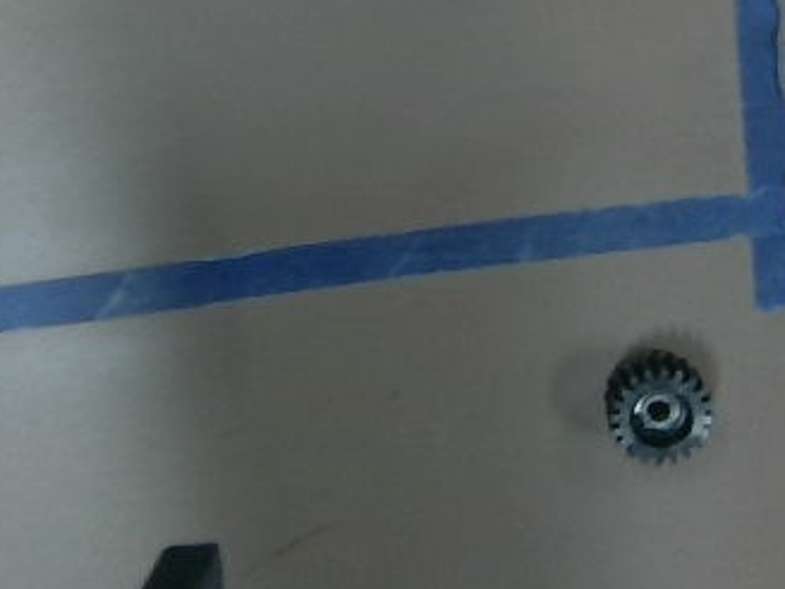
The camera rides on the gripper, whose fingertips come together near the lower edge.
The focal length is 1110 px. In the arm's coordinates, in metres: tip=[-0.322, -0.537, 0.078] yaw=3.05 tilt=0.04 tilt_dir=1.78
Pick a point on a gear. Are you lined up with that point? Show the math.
Gear: at (656, 393)
Going straight down, the gripper lands at: (524, 376)
Gap right in the picture ≈ 0.027 m
Gap up in the picture ≈ -0.001 m
Picture right, in the arm's axes = (cos(yaw), sin(yaw)) = (cos(3.05), sin(3.05)) = (-0.996, 0.091)
Picture up, in the arm's axes = (-sin(yaw), cos(yaw)) = (-0.091, -0.996)
Move = gap right × picture right + gap up × picture up = 0.027 × (-0.996, 0.091) + (-0.001) × (-0.091, -0.996) = (-0.027, 0.003) m
Goal = tip + move = (-0.322, -0.537) + (-0.027, 0.003) = (-0.349, -0.534) m
Distance to move = √((-0.027)² + 0.003²) = 0.027 m
Lined up (within 0.02 m)? 0.027 ≥ 0.02, so no
